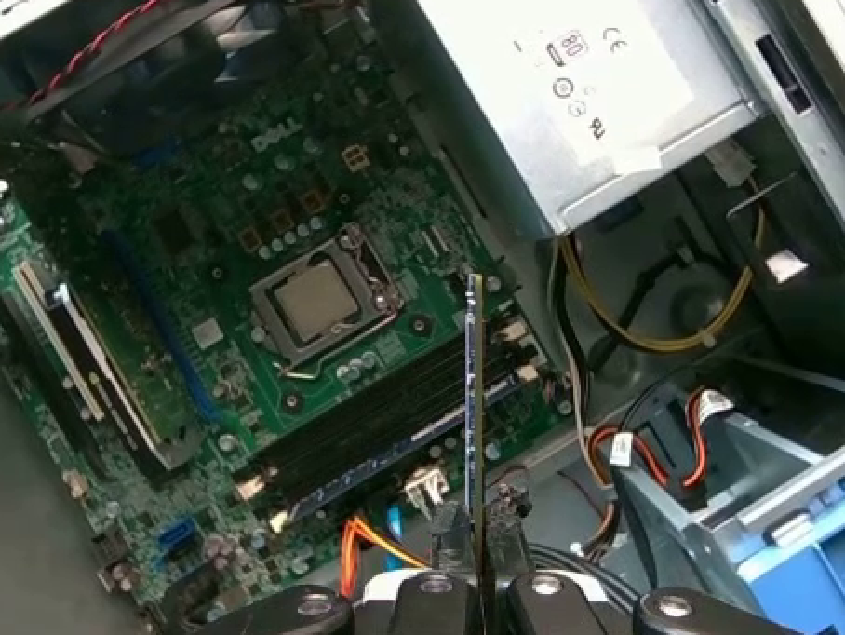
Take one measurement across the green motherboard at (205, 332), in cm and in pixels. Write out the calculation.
True span ~ 24.3 cm
Endpoints: (33, 423), (457, 201)
Span in the image = sqrt((457 - 33)**2 + (423 - 201)**2) = 479 px
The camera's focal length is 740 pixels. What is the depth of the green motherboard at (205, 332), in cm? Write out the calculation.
Depth = focal length * true span / span in the image = 740 * 24.3 / 479 = 37.5 cm
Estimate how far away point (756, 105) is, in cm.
23.8
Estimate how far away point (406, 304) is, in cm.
37.7
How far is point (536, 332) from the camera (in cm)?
38.2
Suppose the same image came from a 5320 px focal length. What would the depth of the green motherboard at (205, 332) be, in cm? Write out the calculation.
Depth = focal length * true span / span in the image = 5320 * 24.3 / 479 = 269.9 cm
